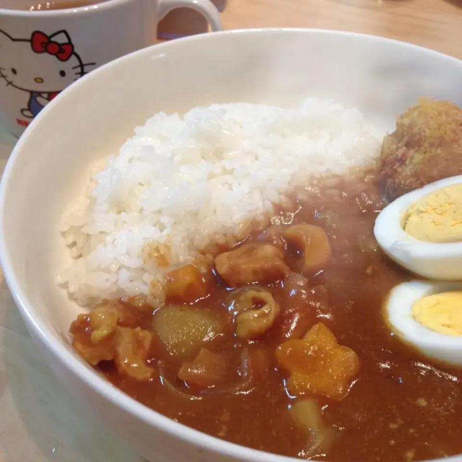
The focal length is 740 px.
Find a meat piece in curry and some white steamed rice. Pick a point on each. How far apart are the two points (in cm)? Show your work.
Meat piece in curry: pixel (251, 264), depth: about 27.7 cm
White steamed rice: pixel (198, 187), depth: about 30.3 cm
Difference across the image: about 3.7 cm
Depth difference = 30.3 - 27.7 = 2.6 cm
Straight-line distance = sqrt(difference across the image^2 + depth difference^2) = sqrt(3.7^2 + 2.6^2) = 4.5 cm
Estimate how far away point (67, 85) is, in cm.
30.9
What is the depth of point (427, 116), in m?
0.300
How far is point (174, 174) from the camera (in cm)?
30.9
